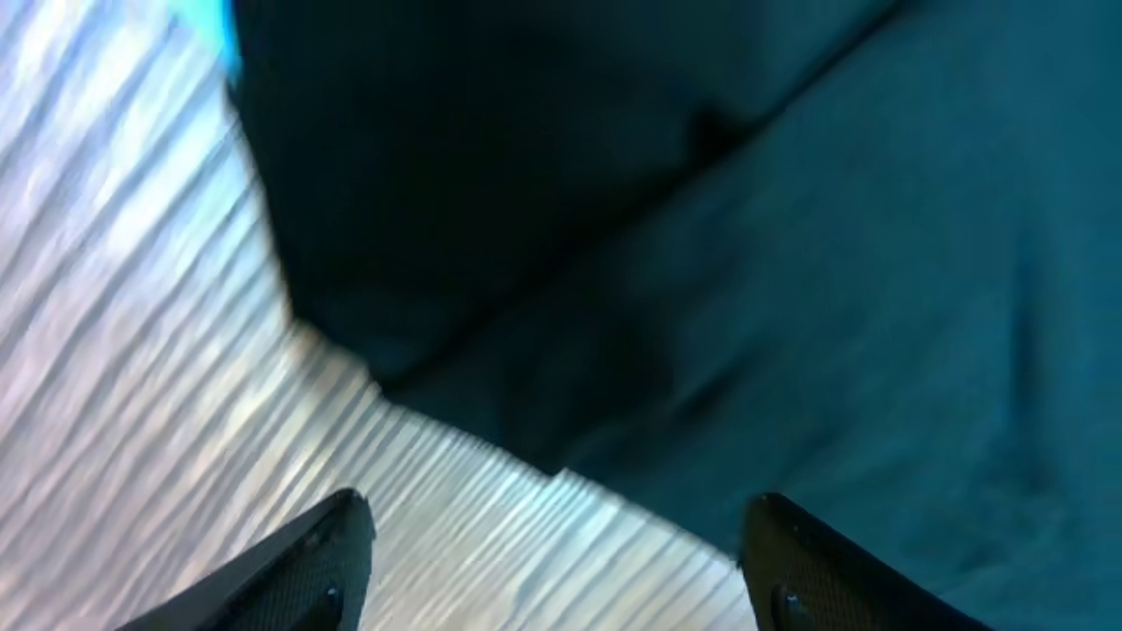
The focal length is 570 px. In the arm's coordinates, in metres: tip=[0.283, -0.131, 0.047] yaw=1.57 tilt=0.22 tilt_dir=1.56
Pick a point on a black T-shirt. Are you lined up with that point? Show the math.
Black T-shirt: pixel (703, 228)
Spot straight below the gripper: (511, 373)
Gap right in the image ≈ 0.047 m
Gap up in the image ≈ 0.033 m
Image right, in the arm's axes = (cos(yaw), sin(yaw)) = (cos(1.57), sin(1.57)) = (0.001, 1.000)
Image up, in the arm's axes = (-sin(yaw), cos(yaw)) = (-1.000, 0.001)
Move = gap right * image right + gap up * image up = 0.047 * (0.001, 1.000) + 0.033 * (-1.000, 0.001) = (-0.033, 0.047) m
Goal = tip + move = (0.283, -0.131) + (-0.033, 0.047) = (0.250, -0.084) m
Distance to move = sqrt((-0.033)^2 + 0.047^2) = 0.057 m
Lined up (within 0.02 m)? 0.057 >= 0.02, so no
